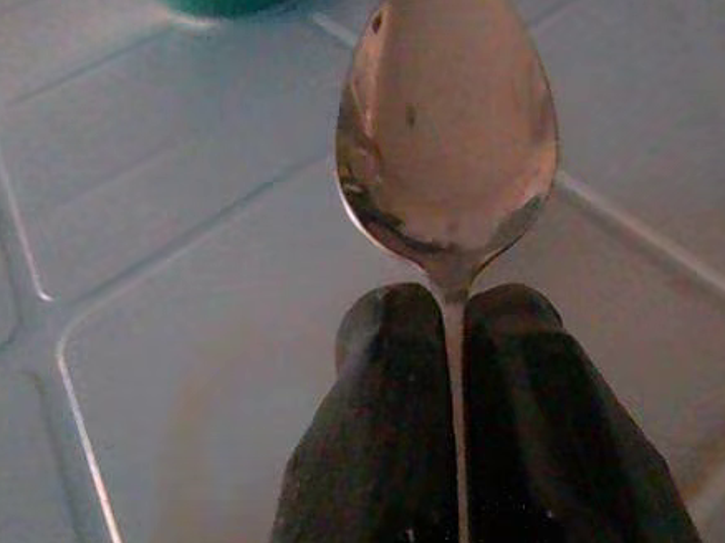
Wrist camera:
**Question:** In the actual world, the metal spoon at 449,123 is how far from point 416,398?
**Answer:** 6.1 cm

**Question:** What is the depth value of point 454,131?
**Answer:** 11.7 cm

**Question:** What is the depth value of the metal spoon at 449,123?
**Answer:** 11.7 cm

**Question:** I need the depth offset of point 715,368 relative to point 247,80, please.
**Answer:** -9.3 cm

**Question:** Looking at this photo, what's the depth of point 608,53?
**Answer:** 17.7 cm

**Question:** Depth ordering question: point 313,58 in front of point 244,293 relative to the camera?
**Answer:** No

